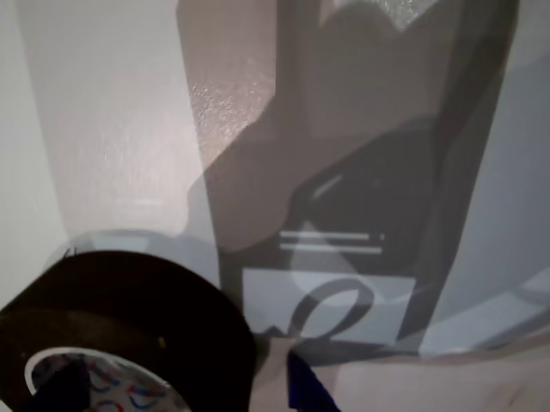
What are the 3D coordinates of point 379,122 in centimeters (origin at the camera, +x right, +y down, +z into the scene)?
(3.1, -2.3, 5.9)

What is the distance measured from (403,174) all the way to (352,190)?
16mm

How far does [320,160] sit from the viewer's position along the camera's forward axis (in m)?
0.065

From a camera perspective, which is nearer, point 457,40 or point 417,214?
point 457,40

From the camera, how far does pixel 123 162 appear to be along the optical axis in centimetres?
7.0

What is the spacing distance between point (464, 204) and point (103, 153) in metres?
0.120

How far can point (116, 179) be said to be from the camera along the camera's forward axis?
7.4cm

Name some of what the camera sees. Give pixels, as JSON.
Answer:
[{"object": "black roll", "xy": [130, 300]}]

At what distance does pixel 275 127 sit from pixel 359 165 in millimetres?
28

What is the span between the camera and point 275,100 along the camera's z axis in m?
0.058

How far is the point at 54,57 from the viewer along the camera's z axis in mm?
57

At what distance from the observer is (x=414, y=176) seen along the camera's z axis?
0.066 meters

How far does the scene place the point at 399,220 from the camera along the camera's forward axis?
7.3 cm

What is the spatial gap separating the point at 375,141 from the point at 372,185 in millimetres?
14

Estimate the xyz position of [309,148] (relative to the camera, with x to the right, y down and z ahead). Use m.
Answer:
(0.012, -0.017, 0.064)

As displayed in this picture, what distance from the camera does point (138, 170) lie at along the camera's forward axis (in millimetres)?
71
